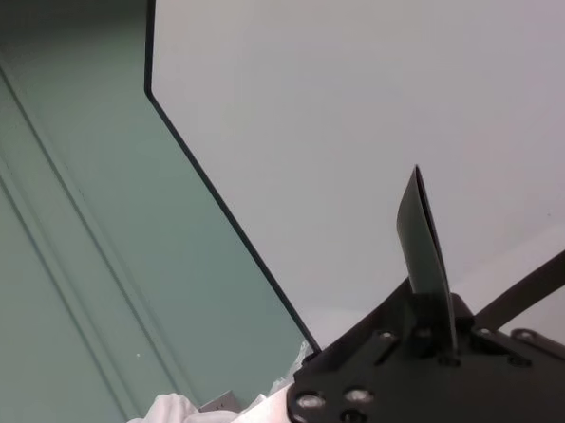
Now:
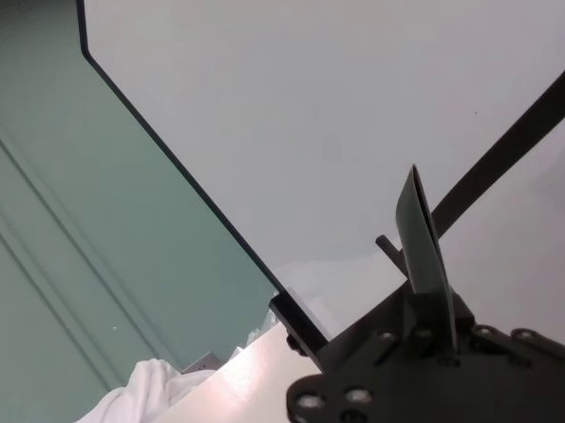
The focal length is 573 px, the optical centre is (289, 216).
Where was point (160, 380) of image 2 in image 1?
[178, 417]
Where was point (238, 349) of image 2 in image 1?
[261, 397]
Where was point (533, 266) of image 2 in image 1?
out of view
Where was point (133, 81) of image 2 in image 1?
[191, 124]
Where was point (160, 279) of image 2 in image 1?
[188, 310]
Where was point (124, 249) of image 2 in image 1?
[156, 277]
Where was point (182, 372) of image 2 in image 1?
[200, 409]
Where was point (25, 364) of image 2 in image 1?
[46, 383]
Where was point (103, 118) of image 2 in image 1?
[150, 146]
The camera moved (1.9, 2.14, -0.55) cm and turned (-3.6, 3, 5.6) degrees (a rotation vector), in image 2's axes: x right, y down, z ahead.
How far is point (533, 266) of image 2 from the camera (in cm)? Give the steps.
In image 1: out of view, so can't triangulate
Depth by eye ≈ 35.5 cm
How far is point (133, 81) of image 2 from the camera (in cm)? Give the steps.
In image 1: (191, 124)
Lens distortion: small
Corrected for the turn = (191, 124) rotated by (3.6, -3, -5.6) degrees = (148, 97)
Parallax in y = 97 − 81 = 16 px
Pixels from centre = 97 − 216 = -119 px
Depth = (focal length × move down − pixels from centre × move ahead) ÷ parallax = (573 × 2.14 − (-119) × (-0.55)) ÷ 16 = (1226.22 − 65.45) ÷ 16 = 1160.77 ÷ 16 = 72.5 cm
